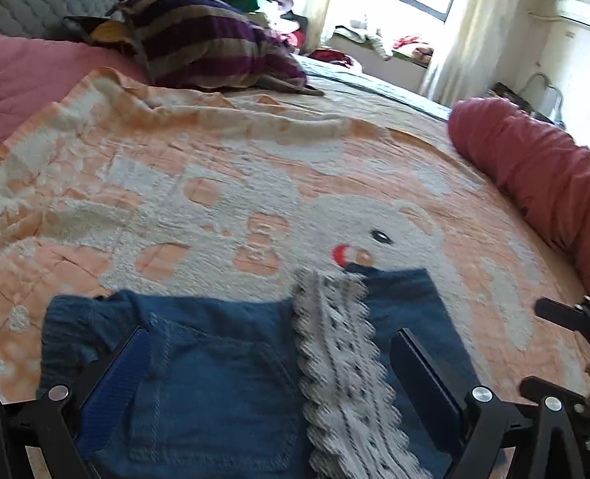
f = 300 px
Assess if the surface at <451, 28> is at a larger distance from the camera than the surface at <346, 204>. yes
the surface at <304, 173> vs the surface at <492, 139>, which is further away the surface at <492, 139>
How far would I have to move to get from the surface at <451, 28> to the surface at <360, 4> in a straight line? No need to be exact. 94 cm
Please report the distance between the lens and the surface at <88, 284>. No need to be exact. 22 cm
